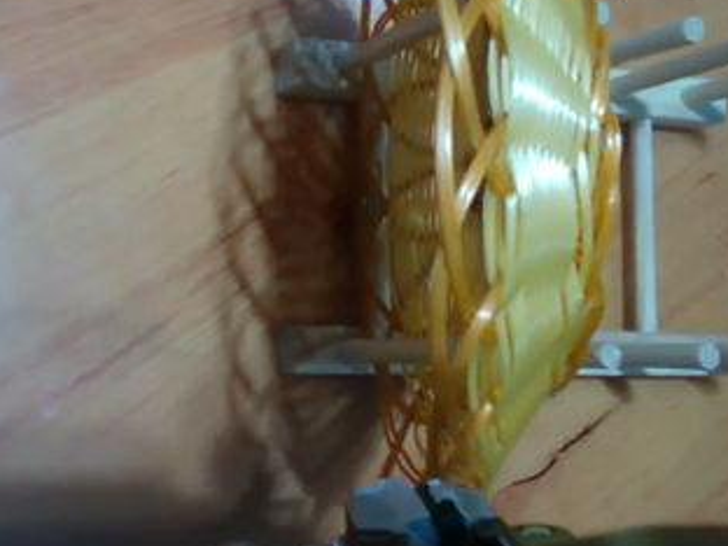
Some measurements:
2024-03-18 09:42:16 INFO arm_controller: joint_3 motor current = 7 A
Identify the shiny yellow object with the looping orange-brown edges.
It looks like a woven basket.
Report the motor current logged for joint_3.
The logged motor current for joint_3 is 7 A.
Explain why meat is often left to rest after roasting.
Resting lets the juices settle back through the meat, so less is lost when it is cut.
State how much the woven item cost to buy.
I can't tell its price from the photo.
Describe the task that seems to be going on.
A gripper seems to be placing a woven basket in a rack or taking it out.
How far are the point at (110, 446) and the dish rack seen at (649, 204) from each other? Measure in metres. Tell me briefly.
It comes to 0.261m.
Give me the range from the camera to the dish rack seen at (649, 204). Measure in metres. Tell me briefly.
0.489m or so.
